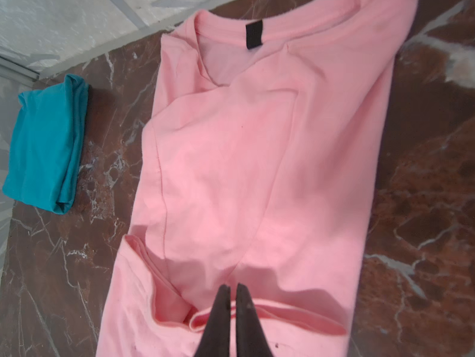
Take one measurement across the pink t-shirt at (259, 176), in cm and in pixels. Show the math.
True size ≈ 21.4 cm
Edges: (143, 153), (371, 199)
Apparent size = √((371 − 143)² + (199 − 153)²) = 233 px
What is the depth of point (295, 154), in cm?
14.2
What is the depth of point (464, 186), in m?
0.115
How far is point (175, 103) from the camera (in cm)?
20.1
